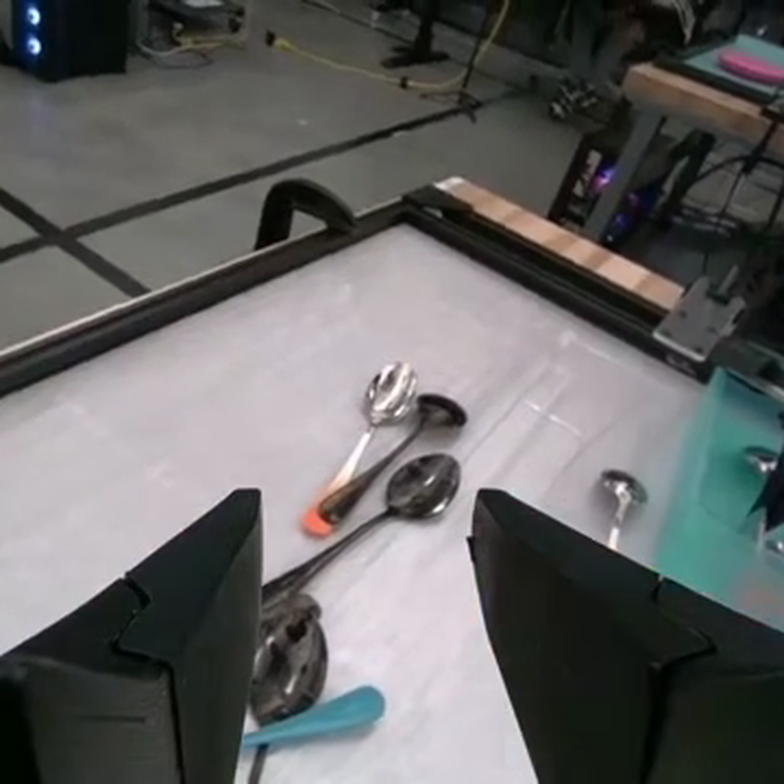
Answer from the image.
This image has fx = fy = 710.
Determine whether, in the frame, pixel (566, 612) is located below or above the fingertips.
below
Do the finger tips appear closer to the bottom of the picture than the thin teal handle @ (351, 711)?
no
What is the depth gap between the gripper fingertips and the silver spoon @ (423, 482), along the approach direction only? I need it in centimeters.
30.8
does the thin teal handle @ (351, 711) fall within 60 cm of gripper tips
yes
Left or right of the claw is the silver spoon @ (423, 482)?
right
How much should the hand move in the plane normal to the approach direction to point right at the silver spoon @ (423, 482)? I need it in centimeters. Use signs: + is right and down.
6.5, 14.8
